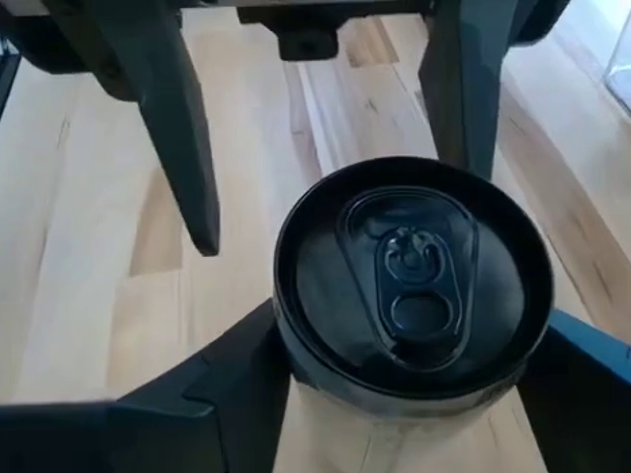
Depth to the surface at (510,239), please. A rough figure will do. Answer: About 3in from the camera.
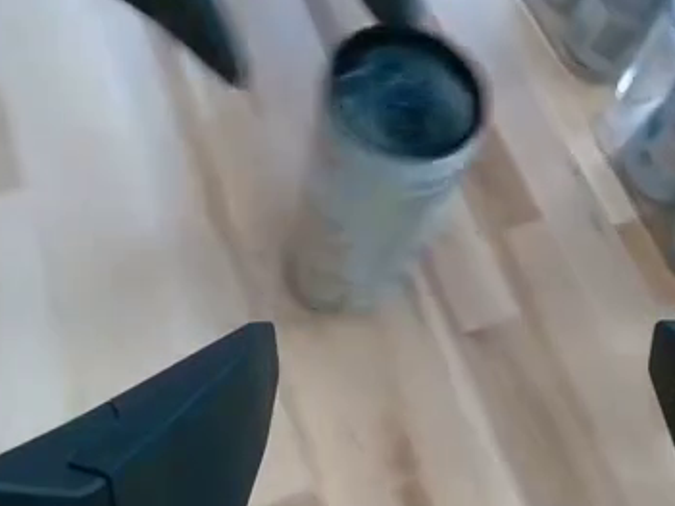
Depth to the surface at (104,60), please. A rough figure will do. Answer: About 15in from the camera.
